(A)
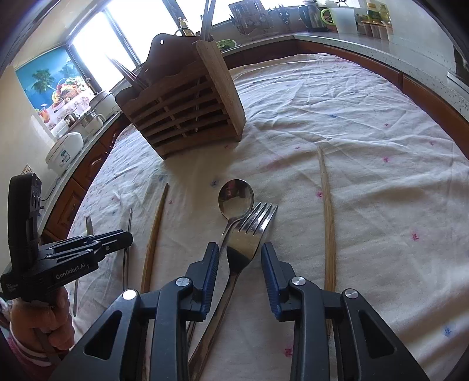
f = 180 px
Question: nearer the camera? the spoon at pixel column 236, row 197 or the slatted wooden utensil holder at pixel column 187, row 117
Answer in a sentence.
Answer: That would be the spoon.

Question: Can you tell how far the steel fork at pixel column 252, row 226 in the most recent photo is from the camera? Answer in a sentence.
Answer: I'd estimate 0.132 meters.

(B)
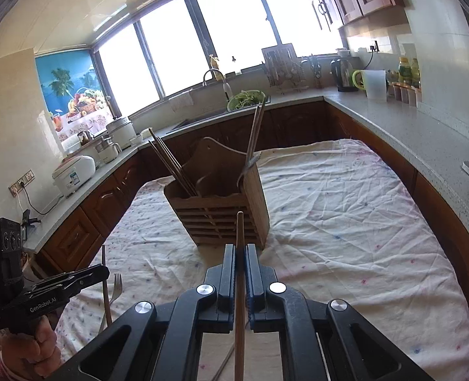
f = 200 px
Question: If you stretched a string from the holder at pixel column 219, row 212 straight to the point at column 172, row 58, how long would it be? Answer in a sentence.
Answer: It's about 2.082 meters.

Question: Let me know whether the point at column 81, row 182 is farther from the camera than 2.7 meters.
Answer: No.

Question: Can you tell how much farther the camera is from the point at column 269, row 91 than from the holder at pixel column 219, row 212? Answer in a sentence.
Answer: The point at column 269, row 91 is 1.235 meters farther back.

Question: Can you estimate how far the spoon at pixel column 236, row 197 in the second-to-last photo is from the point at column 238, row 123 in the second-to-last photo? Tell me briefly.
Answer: Somewhere around 0.123 meters.

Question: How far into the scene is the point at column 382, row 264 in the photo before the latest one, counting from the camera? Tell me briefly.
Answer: 0.086 meters or so.

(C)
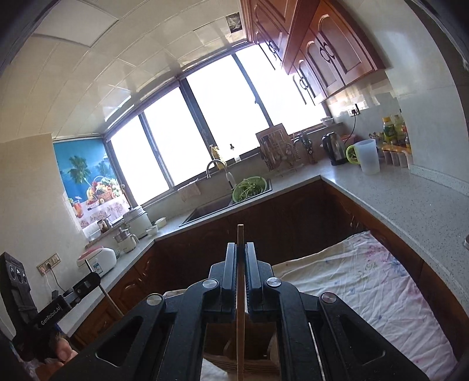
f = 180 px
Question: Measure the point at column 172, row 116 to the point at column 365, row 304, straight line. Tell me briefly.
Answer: roughly 2.245 meters

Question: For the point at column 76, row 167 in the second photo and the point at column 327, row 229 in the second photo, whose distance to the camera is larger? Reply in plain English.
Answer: Looks like the point at column 76, row 167 in the second photo.

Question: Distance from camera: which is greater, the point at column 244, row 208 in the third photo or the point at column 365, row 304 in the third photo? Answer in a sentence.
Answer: The farther one is the point at column 244, row 208 in the third photo.

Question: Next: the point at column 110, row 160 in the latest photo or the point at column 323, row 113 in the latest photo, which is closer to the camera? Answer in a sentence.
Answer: It looks like the point at column 323, row 113 in the latest photo is nearer.

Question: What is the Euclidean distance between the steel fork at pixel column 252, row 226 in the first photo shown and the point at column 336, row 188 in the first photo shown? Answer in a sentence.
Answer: That's roughly 0.077 meters.

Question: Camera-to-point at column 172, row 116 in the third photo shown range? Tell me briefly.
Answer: About 1.845 meters.

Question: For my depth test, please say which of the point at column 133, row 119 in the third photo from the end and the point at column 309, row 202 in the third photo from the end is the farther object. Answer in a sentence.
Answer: The point at column 133, row 119 in the third photo from the end is farther.

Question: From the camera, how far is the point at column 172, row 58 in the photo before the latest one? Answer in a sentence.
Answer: I'd estimate 1.696 meters.

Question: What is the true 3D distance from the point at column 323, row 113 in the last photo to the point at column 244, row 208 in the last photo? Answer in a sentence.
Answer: It's about 1.331 meters.

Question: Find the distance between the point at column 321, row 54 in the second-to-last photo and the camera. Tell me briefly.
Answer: Roughly 1.420 meters.

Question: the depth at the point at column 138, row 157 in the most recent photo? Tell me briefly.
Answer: 2.021 meters, roughly.

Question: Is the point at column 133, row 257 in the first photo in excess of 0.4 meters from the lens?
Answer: No.

